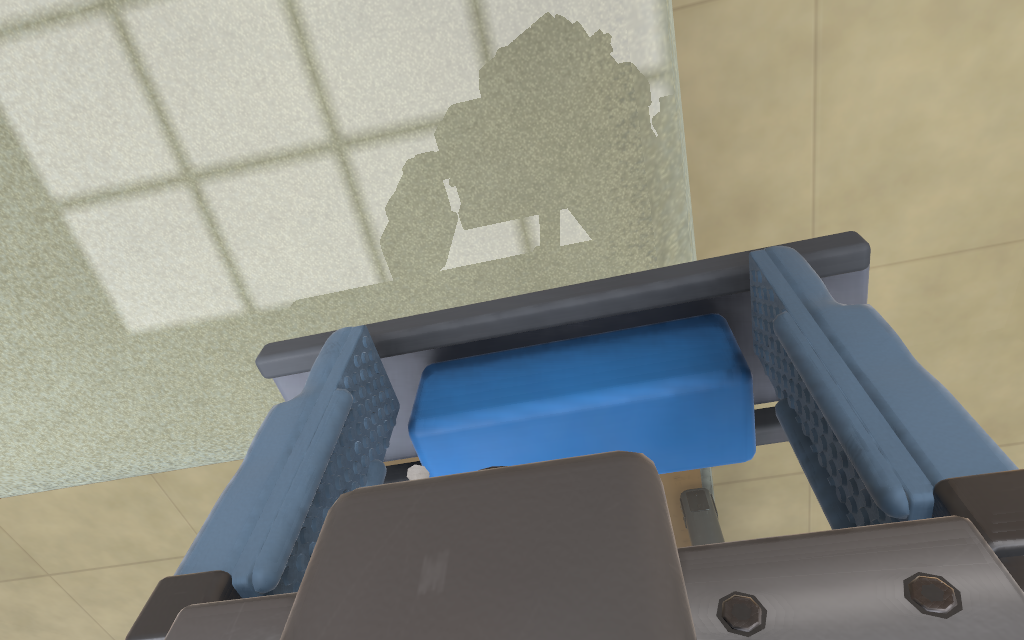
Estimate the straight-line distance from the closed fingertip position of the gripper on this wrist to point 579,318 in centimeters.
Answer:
1.1

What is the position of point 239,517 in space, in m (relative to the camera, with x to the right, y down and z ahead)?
(-0.047, 0.034, 0.106)

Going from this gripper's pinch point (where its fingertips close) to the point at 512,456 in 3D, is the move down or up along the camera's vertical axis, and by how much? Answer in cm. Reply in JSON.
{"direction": "down", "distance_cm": 3.3}

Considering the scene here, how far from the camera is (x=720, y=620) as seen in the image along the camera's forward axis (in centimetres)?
6.2

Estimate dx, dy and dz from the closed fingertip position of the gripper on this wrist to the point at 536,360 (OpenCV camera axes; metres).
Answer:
(-0.005, 0.007, 0.014)

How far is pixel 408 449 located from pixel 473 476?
158mm

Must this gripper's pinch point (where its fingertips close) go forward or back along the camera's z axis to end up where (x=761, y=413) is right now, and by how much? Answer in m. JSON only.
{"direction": "forward", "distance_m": 0.032}

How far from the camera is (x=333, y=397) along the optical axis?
133mm

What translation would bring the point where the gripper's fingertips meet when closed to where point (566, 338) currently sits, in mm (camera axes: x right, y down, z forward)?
(4, 2, 24)

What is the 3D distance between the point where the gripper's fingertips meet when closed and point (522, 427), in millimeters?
26

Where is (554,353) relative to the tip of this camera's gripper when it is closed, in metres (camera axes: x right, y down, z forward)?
(0.000, 0.006, 0.015)

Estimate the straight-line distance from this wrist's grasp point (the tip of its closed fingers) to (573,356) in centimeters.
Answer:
1.4

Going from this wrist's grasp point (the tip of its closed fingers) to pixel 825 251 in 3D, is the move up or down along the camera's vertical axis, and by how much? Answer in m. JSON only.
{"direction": "up", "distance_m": 0.021}

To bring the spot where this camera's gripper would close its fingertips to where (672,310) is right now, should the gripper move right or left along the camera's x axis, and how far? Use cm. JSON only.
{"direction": "right", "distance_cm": 3.4}

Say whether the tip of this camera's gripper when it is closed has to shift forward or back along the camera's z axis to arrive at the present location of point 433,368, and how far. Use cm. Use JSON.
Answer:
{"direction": "forward", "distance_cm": 2.3}

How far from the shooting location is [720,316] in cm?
16.9

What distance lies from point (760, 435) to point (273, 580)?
5.65 inches

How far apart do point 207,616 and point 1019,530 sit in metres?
0.098

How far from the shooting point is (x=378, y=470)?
14.4 centimetres

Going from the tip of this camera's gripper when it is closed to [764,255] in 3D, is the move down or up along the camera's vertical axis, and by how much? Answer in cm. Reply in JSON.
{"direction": "up", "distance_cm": 1.9}
